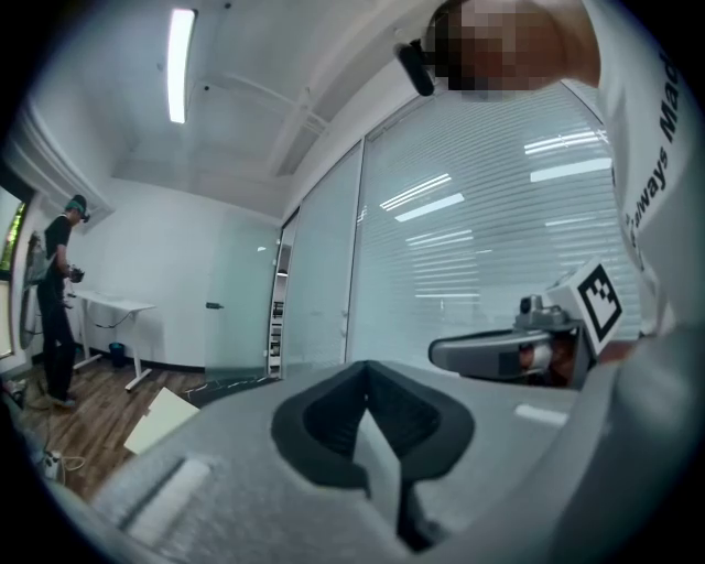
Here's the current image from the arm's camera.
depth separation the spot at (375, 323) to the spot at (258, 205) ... 59.0 inches.
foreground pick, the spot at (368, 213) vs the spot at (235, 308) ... The spot at (368, 213).
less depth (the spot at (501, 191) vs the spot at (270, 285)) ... The spot at (501, 191).
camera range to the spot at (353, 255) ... 31.7 inches.
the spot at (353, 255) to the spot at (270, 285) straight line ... 71.3 inches.
